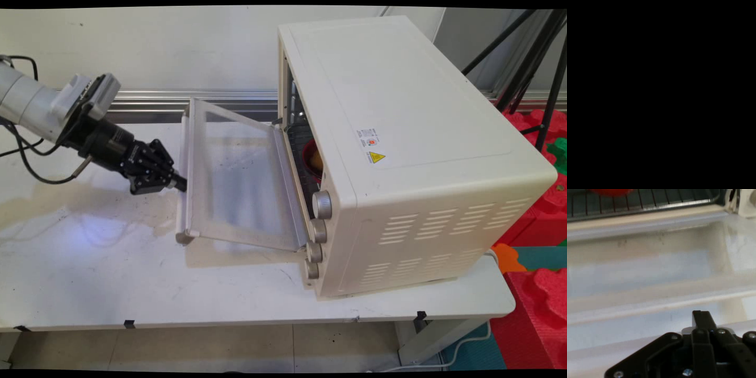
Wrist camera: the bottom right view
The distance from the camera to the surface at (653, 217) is 305 mm.
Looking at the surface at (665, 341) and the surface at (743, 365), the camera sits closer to the surface at (743, 365).
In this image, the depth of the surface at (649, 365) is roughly 114 mm.
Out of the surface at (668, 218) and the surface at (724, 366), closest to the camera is the surface at (724, 366).
